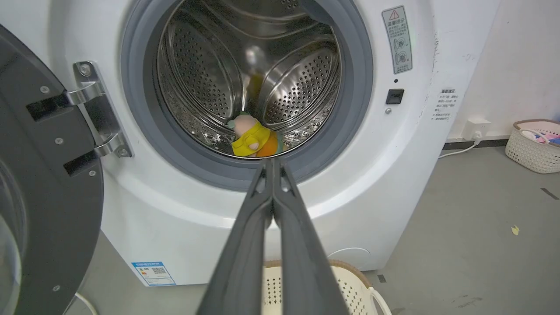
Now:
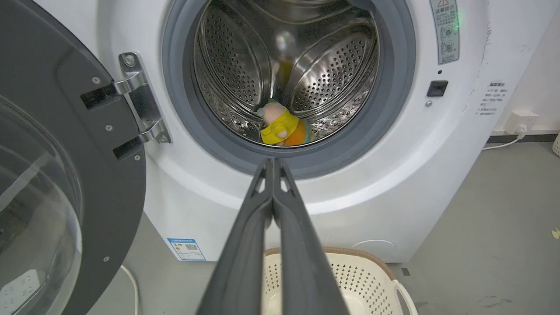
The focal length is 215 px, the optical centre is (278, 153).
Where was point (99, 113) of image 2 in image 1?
[48, 125]
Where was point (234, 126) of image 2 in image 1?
[204, 139]
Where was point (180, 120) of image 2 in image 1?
[142, 132]
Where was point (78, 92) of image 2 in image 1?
[23, 103]
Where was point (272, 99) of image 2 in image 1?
[243, 111]
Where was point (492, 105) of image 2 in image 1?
[446, 110]
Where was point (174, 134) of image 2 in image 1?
[136, 148]
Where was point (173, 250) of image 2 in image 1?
[139, 275]
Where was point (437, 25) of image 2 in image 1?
[390, 37]
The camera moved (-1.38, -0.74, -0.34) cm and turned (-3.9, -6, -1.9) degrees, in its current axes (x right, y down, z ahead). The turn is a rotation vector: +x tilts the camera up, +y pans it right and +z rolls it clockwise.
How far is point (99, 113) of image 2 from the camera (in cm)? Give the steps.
Same point in image 1: (48, 125)
Lens distortion: too large to triangulate
Depth ≈ 25.1 cm
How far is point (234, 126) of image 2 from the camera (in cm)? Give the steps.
Same point in image 1: (204, 139)
Lens distortion: small
Corrected for the turn = (204, 139) rotated by (3.9, 6, 1.9) degrees = (229, 123)
Shift in x = 229 - 234 = -5 px, too small to triangulate
Depth ≈ 46.0 cm
